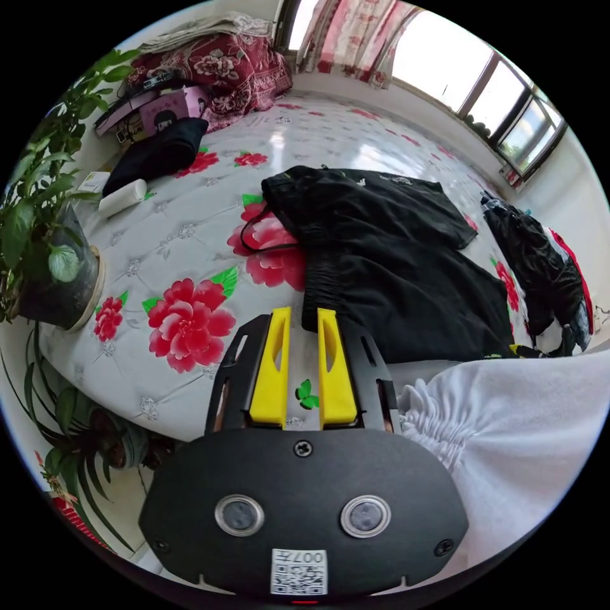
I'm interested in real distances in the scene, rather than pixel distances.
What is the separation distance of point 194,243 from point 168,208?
0.127m

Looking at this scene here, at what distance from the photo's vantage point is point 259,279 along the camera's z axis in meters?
0.231

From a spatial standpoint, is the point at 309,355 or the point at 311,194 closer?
the point at 309,355

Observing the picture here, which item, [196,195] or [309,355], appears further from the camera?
[196,195]

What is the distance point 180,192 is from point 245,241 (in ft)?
0.699

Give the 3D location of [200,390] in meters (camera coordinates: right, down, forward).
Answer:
(-0.122, 0.093, 0.172)

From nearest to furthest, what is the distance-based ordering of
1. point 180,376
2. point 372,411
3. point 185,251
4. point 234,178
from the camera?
point 372,411 < point 180,376 < point 185,251 < point 234,178

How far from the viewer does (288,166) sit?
323mm

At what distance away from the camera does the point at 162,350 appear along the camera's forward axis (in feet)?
0.583

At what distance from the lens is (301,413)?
18.3 centimetres

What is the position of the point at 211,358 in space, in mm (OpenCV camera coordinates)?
(-111, 56, 188)

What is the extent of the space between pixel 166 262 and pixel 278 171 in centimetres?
28.5

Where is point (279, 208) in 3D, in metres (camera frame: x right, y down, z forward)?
(-0.044, -0.168, 0.266)

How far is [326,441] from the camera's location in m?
0.047

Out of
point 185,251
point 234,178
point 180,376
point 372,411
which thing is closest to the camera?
point 372,411

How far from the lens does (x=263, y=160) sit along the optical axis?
32.0 cm

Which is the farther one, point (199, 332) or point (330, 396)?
point (199, 332)

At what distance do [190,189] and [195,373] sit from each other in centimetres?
34.5

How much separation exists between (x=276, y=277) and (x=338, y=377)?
0.185m

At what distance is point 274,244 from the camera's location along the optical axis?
251 millimetres

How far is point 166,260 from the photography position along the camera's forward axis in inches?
8.53

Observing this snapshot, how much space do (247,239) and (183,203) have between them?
171mm

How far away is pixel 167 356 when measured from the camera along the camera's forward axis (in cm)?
17.7
